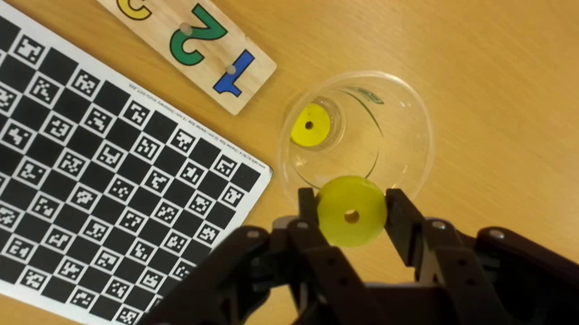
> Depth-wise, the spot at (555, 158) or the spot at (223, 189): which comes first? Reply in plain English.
Between the spot at (555, 158) and the spot at (223, 189), the one more in the foreground is the spot at (223, 189).
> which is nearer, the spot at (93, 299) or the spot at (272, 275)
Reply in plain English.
Looking at the spot at (93, 299) and the spot at (272, 275), the camera sits closer to the spot at (272, 275).
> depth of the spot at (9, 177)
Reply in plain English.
The camera sees the spot at (9, 177) at a depth of 24.9 centimetres.
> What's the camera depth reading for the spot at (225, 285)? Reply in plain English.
Measured from the camera, the spot at (225, 285) is 9.4 centimetres away.
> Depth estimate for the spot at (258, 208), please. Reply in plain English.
The z-distance from the camera to the spot at (258, 208) is 30.6 centimetres.
